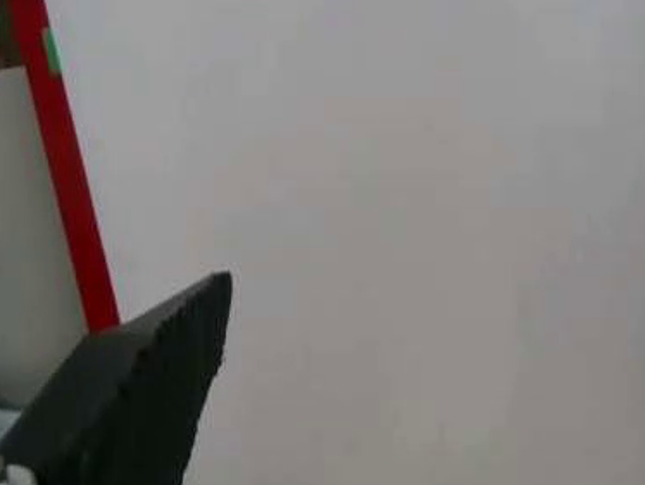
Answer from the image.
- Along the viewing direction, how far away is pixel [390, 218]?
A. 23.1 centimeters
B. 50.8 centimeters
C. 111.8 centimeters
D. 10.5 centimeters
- B.
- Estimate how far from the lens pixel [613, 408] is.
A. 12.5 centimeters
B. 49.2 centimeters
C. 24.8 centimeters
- B.
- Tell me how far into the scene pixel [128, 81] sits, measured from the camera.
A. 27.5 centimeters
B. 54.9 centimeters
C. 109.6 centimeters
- B.
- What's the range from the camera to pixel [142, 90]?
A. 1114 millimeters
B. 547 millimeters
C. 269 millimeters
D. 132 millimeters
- B.
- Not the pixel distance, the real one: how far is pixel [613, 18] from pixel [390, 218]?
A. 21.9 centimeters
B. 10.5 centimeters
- A.
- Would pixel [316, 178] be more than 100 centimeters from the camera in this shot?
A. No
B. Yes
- A.
